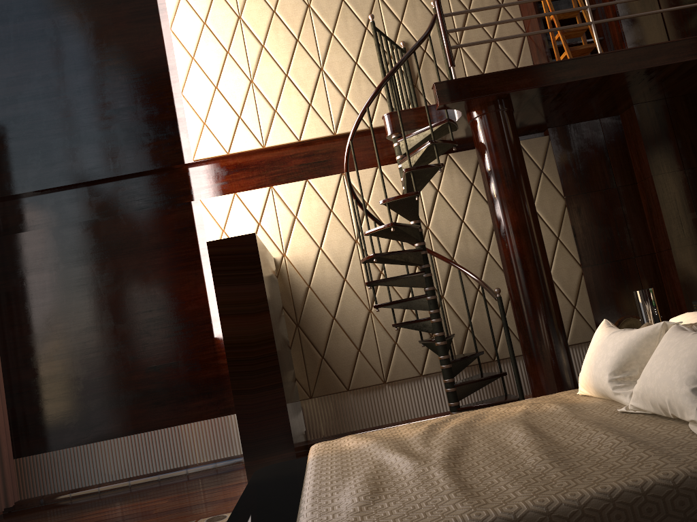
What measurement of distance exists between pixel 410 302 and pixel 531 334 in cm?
89

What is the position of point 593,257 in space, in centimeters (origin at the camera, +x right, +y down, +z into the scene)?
(203, -3, 501)

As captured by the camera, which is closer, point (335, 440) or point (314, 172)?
point (335, 440)

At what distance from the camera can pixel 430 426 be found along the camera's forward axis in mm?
2493

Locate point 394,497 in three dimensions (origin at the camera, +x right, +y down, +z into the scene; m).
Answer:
(0.12, 0.64, 1.63)

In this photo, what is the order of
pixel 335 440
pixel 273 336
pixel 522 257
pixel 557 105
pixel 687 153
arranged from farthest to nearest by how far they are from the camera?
pixel 687 153 → pixel 557 105 → pixel 522 257 → pixel 273 336 → pixel 335 440

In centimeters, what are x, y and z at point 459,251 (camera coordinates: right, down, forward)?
(92, -8, 499)

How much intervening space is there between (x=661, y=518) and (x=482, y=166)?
10.4ft

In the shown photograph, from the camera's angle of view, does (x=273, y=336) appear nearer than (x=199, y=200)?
Yes

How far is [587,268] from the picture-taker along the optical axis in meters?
5.01

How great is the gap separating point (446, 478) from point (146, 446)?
3.70m

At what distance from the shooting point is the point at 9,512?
4.60m

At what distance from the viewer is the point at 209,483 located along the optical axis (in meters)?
4.19

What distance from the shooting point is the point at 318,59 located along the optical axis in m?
5.17

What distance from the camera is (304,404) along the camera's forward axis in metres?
4.83

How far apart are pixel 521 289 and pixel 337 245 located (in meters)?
1.58

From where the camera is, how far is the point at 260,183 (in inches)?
201

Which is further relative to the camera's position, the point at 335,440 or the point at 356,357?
the point at 356,357

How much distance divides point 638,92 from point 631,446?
3.81m

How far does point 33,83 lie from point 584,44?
4.57m

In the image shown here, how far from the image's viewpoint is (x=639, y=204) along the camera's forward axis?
509 cm

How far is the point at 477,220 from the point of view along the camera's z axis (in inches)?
198

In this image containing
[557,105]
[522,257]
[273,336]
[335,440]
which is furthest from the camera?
[557,105]
